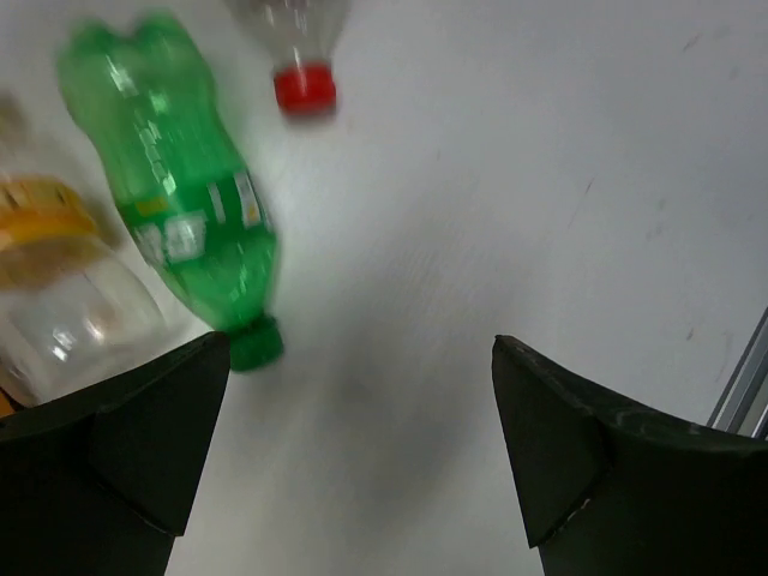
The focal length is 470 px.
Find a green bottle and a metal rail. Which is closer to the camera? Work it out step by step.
Green bottle: at (169, 204), depth ≈ 18.9 cm
Metal rail: at (747, 382), depth ≈ 31.4 cm
Compare the depths: 18.9 < 31.4
Answer: green bottle
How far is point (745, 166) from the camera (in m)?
0.306
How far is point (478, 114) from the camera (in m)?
0.271
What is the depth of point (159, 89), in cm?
18.7
